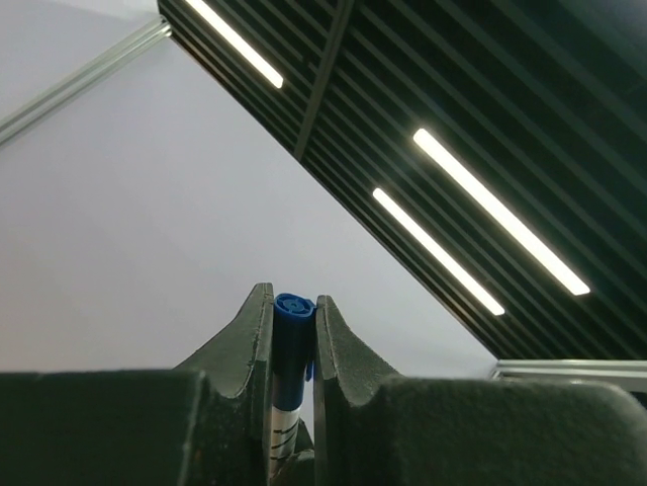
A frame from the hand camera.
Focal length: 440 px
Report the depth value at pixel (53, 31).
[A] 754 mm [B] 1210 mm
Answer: A
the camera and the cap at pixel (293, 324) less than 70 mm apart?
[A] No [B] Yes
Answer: A
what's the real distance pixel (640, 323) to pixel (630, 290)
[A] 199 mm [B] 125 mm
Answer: A
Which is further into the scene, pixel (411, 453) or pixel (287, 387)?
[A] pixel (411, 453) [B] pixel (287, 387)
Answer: B
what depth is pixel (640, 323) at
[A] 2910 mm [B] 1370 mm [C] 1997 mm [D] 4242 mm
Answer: C
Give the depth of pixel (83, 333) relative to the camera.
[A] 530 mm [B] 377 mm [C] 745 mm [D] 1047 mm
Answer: C
